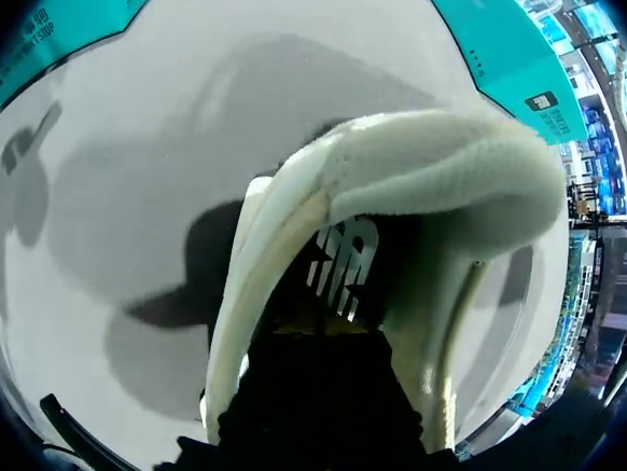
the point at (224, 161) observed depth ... 0.124m
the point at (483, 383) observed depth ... 0.216m
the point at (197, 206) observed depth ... 0.120m
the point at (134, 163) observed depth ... 0.106m
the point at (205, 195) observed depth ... 0.121m
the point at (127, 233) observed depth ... 0.107m
